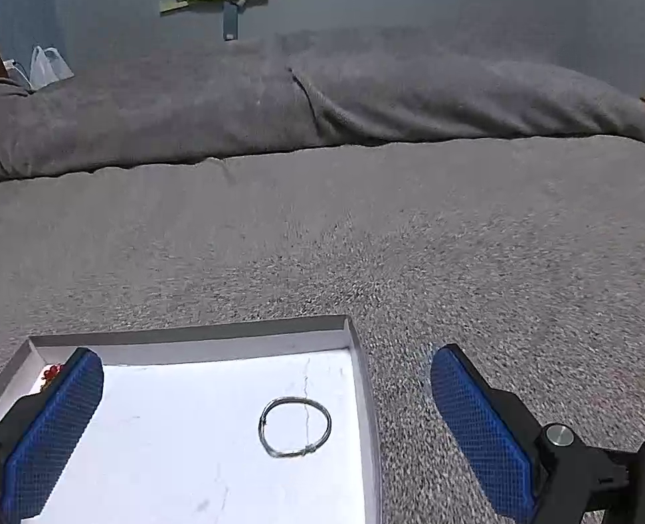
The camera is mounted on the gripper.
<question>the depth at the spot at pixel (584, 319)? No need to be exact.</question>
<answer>0.29 meters.</answer>
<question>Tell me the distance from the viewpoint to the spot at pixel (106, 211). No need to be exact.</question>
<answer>0.57 meters.</answer>
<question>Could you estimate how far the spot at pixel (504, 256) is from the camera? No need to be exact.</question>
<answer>0.38 meters.</answer>
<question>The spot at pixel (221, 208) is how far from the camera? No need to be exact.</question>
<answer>0.54 meters.</answer>
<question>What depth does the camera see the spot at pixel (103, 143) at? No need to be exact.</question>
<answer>0.72 meters.</answer>
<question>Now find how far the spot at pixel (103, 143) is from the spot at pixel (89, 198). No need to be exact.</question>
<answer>0.17 meters.</answer>
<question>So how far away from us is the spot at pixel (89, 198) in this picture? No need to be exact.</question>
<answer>0.62 meters.</answer>
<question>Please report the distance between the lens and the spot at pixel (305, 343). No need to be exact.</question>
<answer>0.30 meters.</answer>
